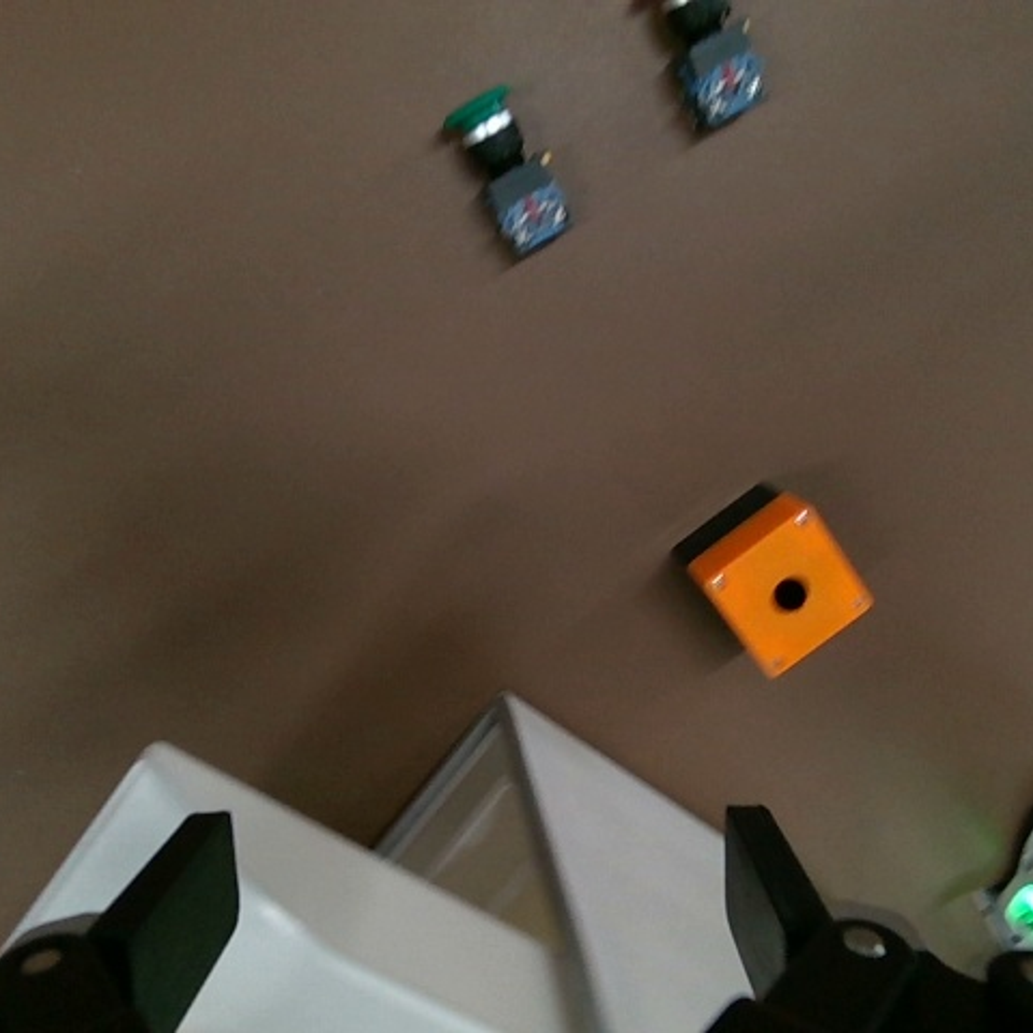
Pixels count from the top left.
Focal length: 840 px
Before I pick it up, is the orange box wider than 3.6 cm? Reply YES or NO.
YES
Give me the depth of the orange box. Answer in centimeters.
Somewhere near 46.6 cm.
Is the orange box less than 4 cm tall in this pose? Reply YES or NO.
NO
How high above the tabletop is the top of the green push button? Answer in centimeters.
It reaches 3.1 cm.
